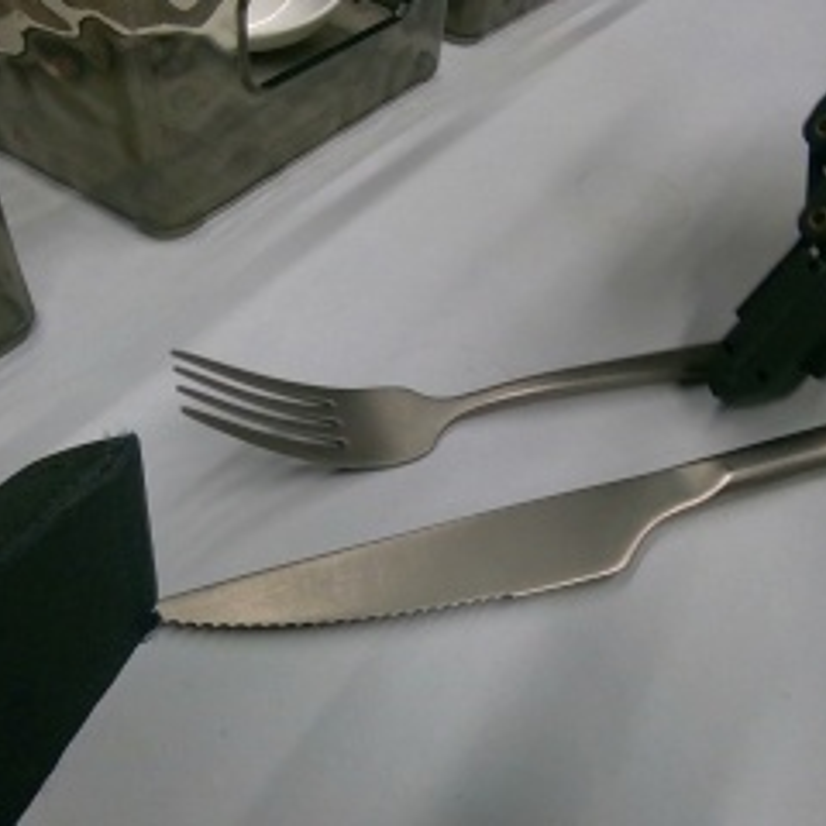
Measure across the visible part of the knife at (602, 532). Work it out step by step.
True size ≈ 2.0 cm
Endpoints: (591, 488), (612, 572)
Size in pixels = √((612 - 591)² + (572 - 488)²) = 87 px
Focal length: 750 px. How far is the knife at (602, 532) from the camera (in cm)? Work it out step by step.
Distance from the camera = focal length × true size / size in pixels = 750 × 2.0 / 87 = 17.2 cm
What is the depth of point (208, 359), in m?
0.179
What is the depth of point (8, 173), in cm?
22.0
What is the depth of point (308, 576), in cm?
15.2
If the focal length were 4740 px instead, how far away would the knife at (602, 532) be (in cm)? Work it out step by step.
Distance from the camera = focal length × true size / size in pixels = 4740 × 2.0 / 87 = 109.0 cm
